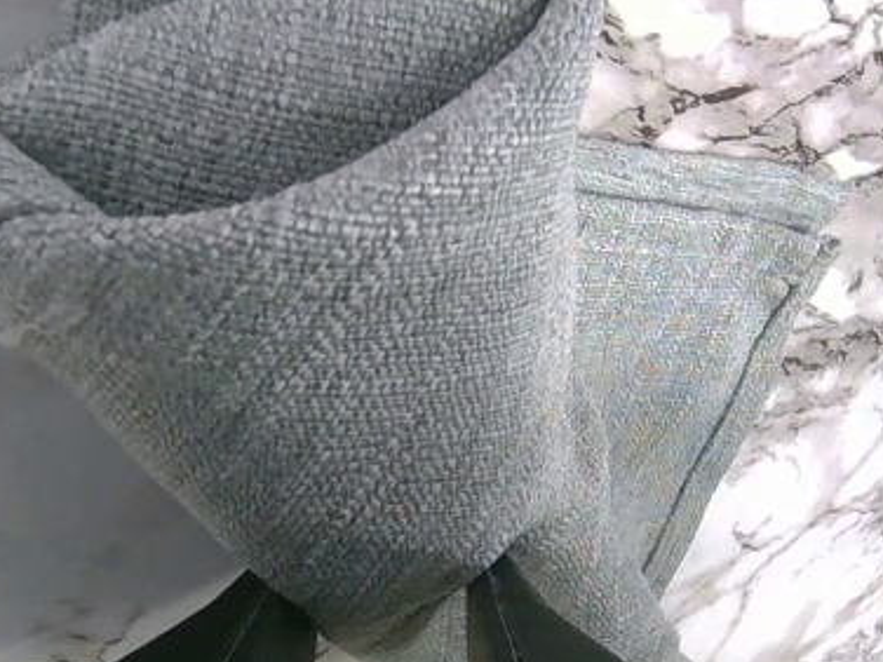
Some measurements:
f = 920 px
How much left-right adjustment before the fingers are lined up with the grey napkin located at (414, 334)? 0.5 centimetres right.
